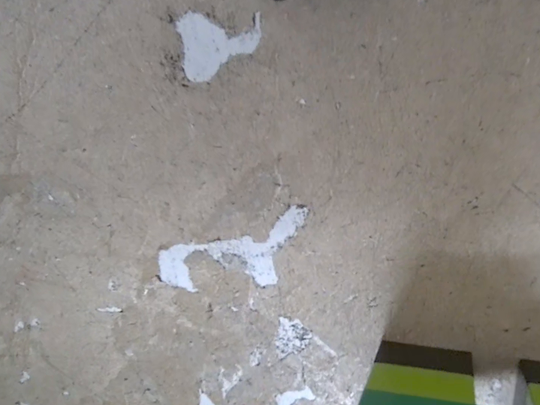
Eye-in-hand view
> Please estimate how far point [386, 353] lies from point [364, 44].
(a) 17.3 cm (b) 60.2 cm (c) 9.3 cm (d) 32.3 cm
c
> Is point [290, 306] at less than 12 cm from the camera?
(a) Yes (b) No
b
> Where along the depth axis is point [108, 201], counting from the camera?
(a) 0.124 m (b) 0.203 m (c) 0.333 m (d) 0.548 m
b
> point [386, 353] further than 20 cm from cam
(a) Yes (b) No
b
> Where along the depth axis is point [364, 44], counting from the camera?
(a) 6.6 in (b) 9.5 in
a
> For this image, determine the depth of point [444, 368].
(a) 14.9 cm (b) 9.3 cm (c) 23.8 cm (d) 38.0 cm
a
